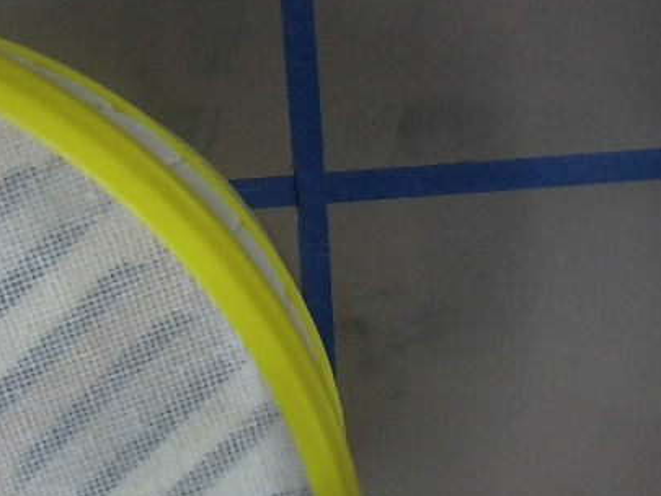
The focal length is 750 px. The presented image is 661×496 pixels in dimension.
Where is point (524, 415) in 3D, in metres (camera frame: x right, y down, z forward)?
(0.067, 0.058, 0.262)

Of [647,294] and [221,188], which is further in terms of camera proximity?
[647,294]

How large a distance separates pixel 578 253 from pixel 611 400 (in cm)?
5.4

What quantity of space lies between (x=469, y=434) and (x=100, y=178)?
0.183m

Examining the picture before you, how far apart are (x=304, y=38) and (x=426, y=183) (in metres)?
0.060

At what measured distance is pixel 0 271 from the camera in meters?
0.154

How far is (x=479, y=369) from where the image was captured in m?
0.258

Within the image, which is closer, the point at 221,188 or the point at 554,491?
the point at 221,188

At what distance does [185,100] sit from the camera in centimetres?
23.6

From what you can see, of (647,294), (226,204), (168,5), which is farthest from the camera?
(647,294)

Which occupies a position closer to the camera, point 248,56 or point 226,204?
point 226,204

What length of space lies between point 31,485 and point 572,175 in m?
0.184

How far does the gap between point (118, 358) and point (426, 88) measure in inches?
5.26

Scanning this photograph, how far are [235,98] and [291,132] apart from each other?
20mm

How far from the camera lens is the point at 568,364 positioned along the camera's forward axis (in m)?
0.260

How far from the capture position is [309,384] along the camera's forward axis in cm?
13.0

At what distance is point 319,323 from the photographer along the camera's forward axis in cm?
25.0

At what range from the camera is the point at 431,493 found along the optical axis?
26.5 cm

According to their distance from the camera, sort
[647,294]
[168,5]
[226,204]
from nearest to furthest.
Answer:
[226,204] < [168,5] < [647,294]

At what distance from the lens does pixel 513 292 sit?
25.4 centimetres

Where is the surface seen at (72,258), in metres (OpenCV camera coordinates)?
(-0.054, 0.002, 0.154)

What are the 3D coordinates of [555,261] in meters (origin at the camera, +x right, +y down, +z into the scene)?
(0.074, 0.005, 0.254)

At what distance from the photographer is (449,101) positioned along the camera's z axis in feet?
0.795
